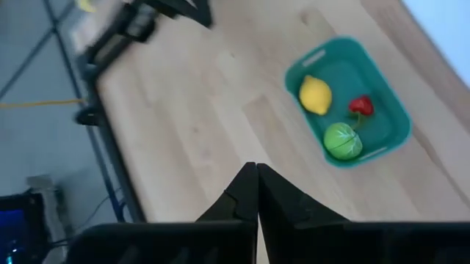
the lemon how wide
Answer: About 4.6 cm, judging by the image.
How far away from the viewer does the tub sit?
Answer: 30.9 cm or so.
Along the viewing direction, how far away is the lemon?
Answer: It's about 31.0 cm away.
